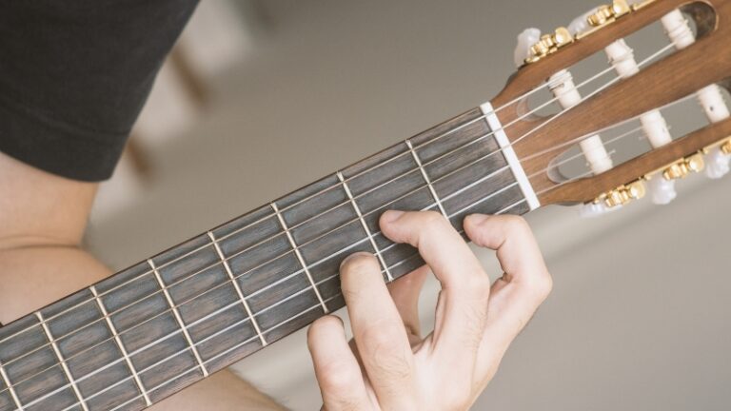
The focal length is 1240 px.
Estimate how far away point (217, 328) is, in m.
0.541
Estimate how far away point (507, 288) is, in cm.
56.0
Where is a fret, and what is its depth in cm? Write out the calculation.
Location: (121, 347)
Edge pixels: (91, 285), (149, 404)
Size in pixels = sqrt((149 - 91)^2 + (404 - 285)^2) = 132 px
Actual size ≈ 5.8 cm
Distance from the camera = focal length * actual size / size in pixels = 1240 * 5.8 / 132 = 54.5 cm
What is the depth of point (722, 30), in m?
0.525
